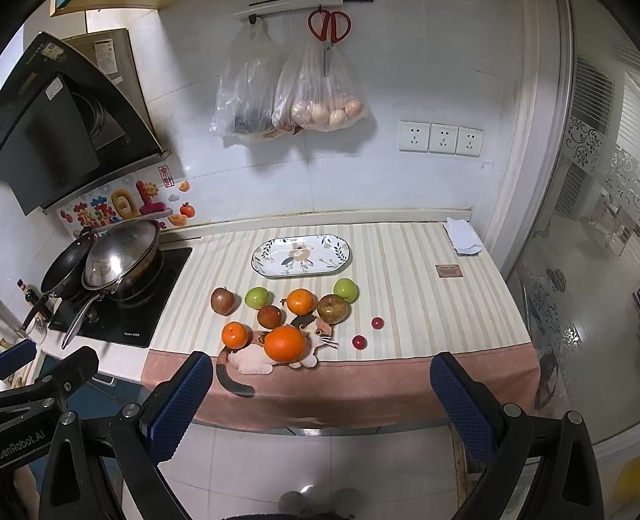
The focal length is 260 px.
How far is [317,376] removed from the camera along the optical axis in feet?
1.622

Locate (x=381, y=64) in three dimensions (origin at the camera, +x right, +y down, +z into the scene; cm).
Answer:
(15.1, -49.7, 51.1)

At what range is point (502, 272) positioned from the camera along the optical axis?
0.788 m

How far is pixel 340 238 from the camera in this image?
0.759 meters

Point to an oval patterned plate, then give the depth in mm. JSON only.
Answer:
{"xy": [302, 256], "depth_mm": 752}

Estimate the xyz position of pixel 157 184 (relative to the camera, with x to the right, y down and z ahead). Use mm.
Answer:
(-559, -270, 751)

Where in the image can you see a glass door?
[599, 254]

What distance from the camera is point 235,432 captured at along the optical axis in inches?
41.13

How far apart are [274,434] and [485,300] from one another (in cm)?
108.1

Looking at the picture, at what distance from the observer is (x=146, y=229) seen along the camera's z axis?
0.695 meters

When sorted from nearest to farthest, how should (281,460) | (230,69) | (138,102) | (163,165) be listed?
(230,69) < (138,102) < (163,165) < (281,460)

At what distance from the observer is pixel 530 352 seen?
0.450 metres

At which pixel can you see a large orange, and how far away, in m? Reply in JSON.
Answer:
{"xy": [285, 345], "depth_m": 0.487}

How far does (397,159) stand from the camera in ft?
2.315

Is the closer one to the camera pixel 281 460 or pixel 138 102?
pixel 138 102

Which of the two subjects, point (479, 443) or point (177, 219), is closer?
point (479, 443)

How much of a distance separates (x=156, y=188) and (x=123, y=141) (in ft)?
0.784

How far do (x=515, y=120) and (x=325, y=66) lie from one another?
57.1 centimetres

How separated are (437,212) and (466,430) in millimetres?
845

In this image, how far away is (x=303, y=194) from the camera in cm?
80.3
